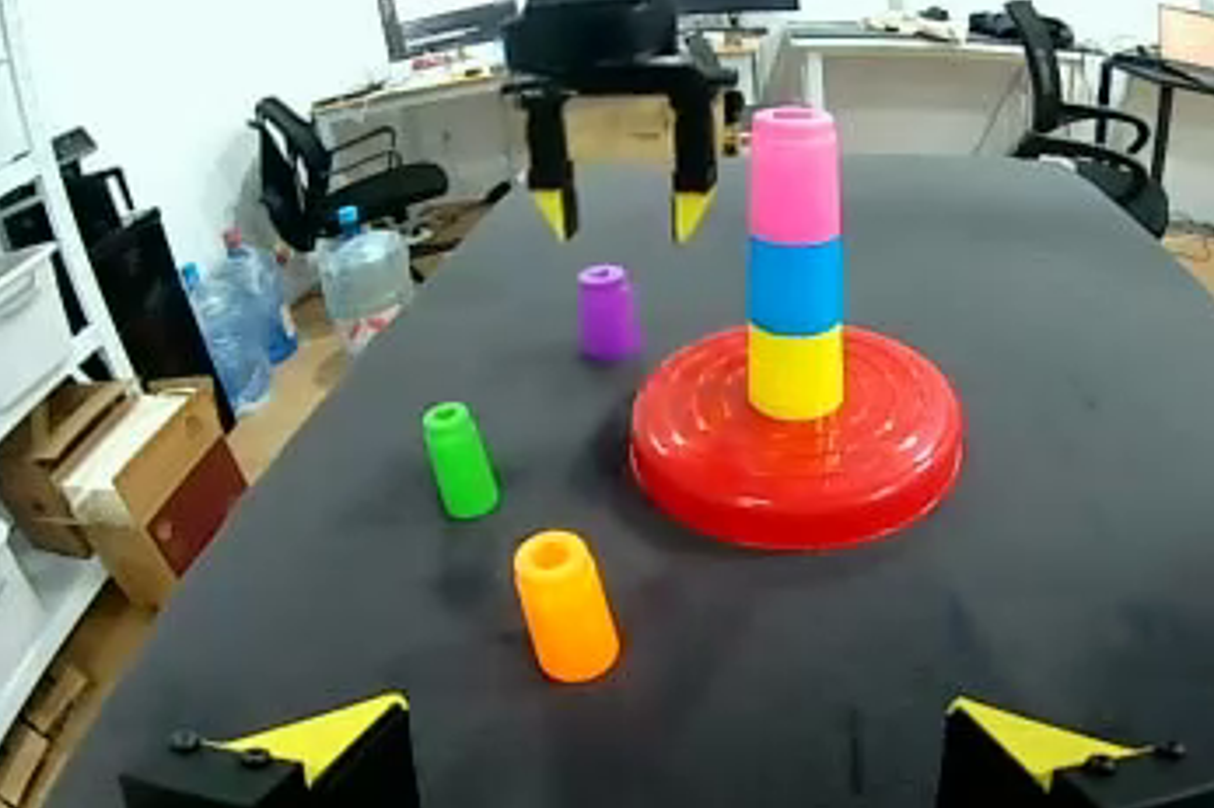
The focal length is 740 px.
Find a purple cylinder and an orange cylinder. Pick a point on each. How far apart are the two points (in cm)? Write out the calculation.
Purple cylinder: at (607, 292), depth ≈ 47.5 cm
Orange cylinder: at (554, 568), depth ≈ 26.7 cm
Gap across the image ≈ 14.7 cm
Depth gap = 47.5 − 26.7 = 20.8 cm
Total distance = √(gap across the image² + depth gap²) = √(14.7² + 20.8²) = 25.5 cm
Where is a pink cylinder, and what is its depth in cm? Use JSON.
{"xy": [795, 141], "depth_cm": 28.5}
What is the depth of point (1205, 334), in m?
0.466
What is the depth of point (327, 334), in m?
2.412
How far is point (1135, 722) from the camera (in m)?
0.226
